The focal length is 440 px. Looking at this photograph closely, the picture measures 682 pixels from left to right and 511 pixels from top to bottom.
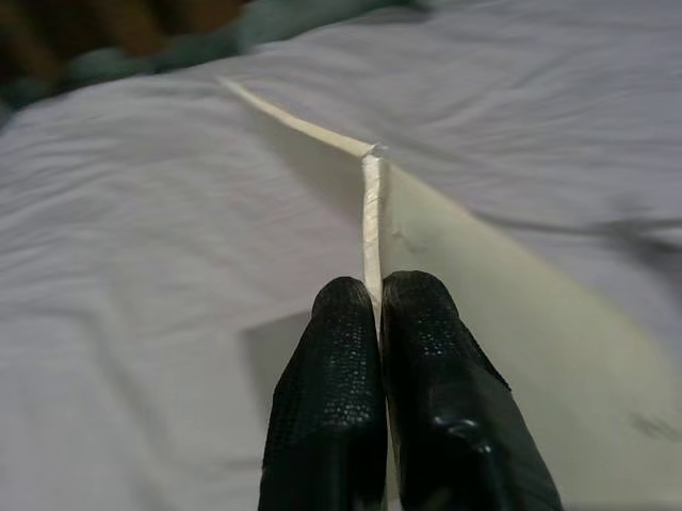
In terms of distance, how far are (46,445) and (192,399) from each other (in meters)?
0.13

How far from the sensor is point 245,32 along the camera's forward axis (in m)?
0.90

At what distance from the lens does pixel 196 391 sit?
374 mm

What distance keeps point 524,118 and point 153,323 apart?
51.0 cm

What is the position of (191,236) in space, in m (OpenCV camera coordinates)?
(-0.183, -0.023, 0.516)

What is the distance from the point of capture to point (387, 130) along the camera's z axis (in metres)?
0.59

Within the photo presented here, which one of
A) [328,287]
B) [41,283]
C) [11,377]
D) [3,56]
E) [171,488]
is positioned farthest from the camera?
[3,56]

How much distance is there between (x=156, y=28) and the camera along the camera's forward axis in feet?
2.72

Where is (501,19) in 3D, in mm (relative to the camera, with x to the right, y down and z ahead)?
(294, -441, 793)

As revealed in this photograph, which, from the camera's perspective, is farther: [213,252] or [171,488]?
[213,252]

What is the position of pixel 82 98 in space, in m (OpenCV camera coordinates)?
(-0.527, -0.319, 0.862)

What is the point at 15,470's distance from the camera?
35.2 cm

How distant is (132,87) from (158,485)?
79.1 centimetres

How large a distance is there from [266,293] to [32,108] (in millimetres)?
793

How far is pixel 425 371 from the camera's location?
0.206 ft

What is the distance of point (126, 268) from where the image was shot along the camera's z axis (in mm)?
498

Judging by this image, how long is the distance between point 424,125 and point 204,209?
0.32 metres

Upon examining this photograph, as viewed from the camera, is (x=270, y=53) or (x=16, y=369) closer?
(x=16, y=369)

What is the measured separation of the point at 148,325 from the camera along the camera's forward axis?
0.43m

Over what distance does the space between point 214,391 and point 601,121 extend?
0.53m

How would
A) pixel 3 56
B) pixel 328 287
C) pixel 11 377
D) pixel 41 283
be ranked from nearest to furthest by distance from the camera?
pixel 328 287, pixel 11 377, pixel 41 283, pixel 3 56

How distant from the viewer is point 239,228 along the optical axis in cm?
51.2

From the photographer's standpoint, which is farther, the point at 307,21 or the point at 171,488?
the point at 307,21
